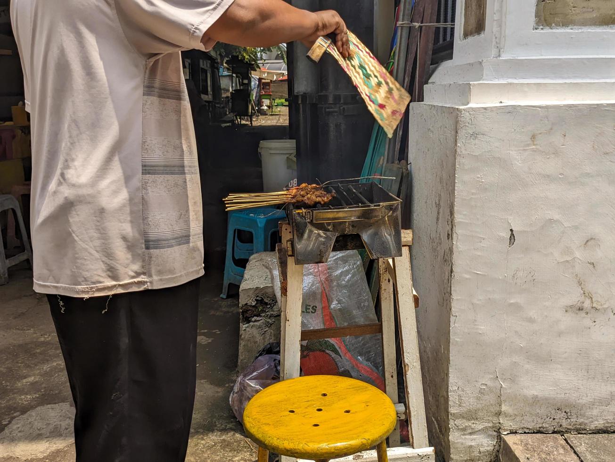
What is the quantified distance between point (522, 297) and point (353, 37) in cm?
144

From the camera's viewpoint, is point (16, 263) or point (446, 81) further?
point (16, 263)

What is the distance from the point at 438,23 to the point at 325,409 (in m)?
2.68

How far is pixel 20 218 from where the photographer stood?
256 inches

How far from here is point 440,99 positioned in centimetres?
302

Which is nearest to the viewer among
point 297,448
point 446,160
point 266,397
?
point 297,448

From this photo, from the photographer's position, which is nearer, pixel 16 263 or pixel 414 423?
pixel 414 423

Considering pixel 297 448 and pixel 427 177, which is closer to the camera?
pixel 297 448

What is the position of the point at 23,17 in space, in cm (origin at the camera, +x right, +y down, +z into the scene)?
(-95, -71, 188)

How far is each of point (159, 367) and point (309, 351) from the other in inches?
64.6

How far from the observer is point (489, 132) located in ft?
8.18

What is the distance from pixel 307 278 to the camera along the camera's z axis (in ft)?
12.5

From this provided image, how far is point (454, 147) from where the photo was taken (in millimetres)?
2549

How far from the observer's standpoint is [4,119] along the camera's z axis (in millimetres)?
8188

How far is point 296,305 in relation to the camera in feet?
8.38

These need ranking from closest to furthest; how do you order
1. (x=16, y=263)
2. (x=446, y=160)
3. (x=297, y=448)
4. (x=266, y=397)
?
1. (x=297, y=448)
2. (x=266, y=397)
3. (x=446, y=160)
4. (x=16, y=263)

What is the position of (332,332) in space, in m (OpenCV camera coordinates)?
(0.13, 0.52, 2.91)

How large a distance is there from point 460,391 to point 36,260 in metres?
2.00

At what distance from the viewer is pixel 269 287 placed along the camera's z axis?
397 centimetres

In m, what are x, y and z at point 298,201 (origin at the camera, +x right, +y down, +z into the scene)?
(-0.04, -0.13, 2.57)

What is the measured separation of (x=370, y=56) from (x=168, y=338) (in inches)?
60.5

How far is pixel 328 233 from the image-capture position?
241cm

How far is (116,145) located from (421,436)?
5.98ft
